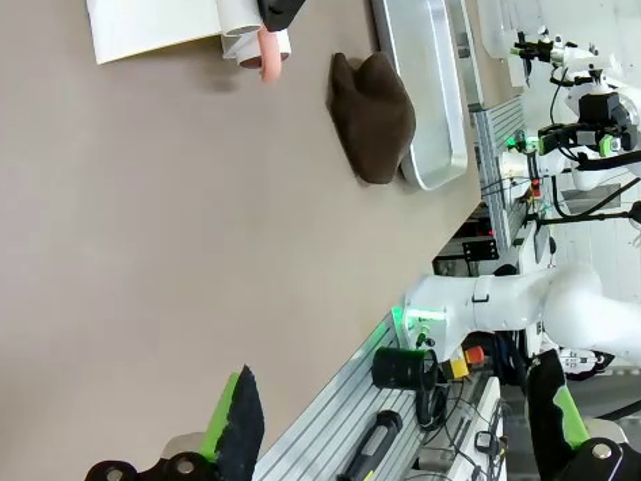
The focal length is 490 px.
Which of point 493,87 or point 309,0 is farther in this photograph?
point 493,87

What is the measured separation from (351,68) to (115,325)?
1.292 ft

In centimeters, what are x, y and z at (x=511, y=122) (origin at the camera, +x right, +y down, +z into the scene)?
(94.5, -58.2, 226.5)

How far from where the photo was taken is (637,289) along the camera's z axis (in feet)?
10.687

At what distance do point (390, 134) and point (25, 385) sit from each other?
45.1cm

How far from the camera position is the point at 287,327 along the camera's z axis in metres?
0.446

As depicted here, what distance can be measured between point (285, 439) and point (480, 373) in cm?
74.2

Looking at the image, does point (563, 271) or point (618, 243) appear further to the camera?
point (618, 243)

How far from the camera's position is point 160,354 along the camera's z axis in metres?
0.323

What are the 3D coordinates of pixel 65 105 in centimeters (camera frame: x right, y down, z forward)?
(-15.8, -8.1, 26.7)

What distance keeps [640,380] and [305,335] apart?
4.126m

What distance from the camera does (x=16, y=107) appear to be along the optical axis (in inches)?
9.40

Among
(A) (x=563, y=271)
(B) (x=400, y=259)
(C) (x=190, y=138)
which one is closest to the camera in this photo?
(C) (x=190, y=138)

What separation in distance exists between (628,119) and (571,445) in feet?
2.363

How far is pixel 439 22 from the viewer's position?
32.94 inches

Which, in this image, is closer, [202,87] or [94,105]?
[94,105]

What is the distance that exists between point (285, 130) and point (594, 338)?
647 mm

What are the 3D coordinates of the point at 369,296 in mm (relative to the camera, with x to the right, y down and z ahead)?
(58, 66, 581)

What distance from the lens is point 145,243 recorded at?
31.9 cm

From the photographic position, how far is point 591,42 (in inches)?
112.08

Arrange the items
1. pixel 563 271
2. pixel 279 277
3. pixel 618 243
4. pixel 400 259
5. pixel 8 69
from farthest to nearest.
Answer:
pixel 618 243 → pixel 563 271 → pixel 400 259 → pixel 279 277 → pixel 8 69

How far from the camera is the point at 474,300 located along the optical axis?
2.972 feet

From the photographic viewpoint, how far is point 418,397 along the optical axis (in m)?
1.023
